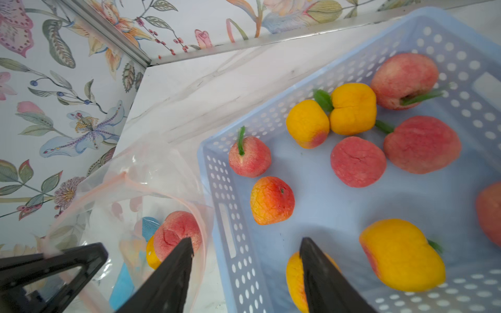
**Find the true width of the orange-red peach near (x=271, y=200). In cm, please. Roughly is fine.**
About 6 centimetres.

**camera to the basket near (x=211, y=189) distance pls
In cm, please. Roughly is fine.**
I'd say 25 centimetres.

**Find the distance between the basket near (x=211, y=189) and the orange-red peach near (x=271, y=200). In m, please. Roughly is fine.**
It comes to 0.09 metres.

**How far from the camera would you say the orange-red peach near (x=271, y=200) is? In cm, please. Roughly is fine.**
The camera is 23 centimetres from the orange-red peach near (x=271, y=200).

